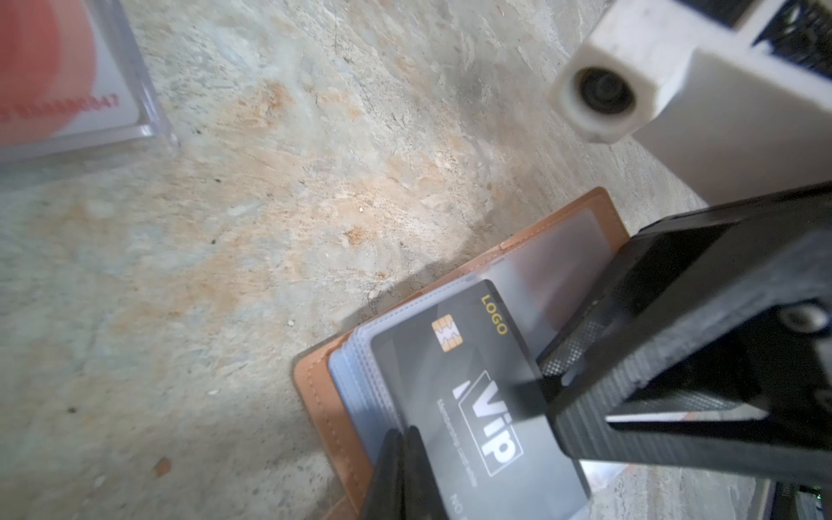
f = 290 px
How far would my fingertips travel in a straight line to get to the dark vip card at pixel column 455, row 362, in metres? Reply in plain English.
0.028 m, roughly.
